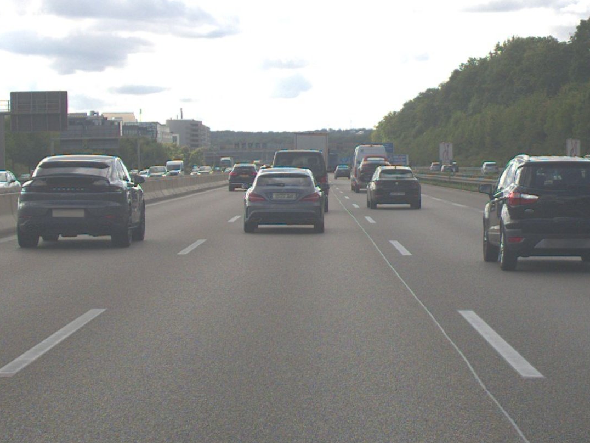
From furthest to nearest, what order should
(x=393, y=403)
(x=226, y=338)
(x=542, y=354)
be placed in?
1. (x=226, y=338)
2. (x=542, y=354)
3. (x=393, y=403)

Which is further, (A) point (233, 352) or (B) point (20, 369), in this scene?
(A) point (233, 352)

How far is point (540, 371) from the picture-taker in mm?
13781

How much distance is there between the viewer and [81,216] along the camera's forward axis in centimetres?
3126

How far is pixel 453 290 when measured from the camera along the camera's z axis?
878 inches

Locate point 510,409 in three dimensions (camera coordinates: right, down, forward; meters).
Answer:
(1.34, 1.16, 11.67)

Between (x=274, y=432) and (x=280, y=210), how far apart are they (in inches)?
1132

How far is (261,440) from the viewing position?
10354 millimetres

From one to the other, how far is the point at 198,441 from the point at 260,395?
6.95ft

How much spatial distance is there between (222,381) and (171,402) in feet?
4.06

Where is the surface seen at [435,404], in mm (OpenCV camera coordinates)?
(888, 1145, 11881)

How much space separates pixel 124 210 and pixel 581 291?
451 inches

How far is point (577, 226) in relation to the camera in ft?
81.7

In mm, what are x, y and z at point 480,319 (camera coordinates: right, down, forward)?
(1788, 941, 18076)

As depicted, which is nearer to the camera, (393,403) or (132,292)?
(393,403)

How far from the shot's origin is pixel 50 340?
16.1 meters

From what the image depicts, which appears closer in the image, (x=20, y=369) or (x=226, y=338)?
(x=20, y=369)

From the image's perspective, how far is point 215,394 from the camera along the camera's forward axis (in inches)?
486

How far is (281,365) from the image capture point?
46.7ft

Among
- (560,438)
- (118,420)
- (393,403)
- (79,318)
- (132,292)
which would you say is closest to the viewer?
(560,438)

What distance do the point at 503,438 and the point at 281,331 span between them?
6.51 meters

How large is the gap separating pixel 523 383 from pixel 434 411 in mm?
1607

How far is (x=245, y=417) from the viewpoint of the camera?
1126 cm
